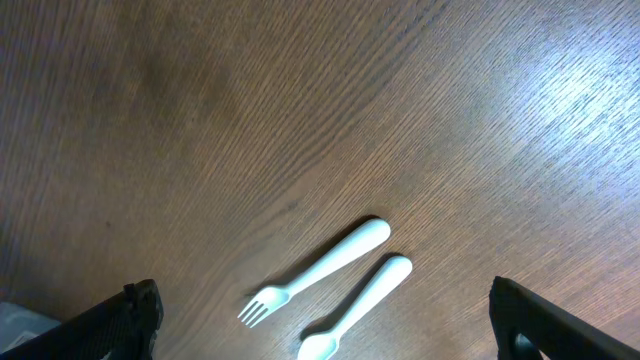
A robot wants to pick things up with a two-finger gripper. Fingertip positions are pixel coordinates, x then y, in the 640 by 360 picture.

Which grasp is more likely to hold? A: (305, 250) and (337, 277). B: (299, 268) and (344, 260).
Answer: A

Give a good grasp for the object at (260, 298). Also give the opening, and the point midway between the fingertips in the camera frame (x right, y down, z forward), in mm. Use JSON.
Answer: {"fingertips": [[292, 263], [320, 286]], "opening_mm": 34, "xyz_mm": [-9, 82, 275]}

